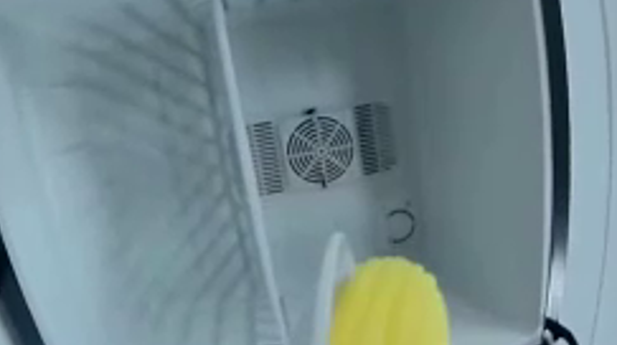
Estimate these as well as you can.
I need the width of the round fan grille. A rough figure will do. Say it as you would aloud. eight centimetres
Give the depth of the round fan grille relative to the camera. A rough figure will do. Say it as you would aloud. forty-five centimetres
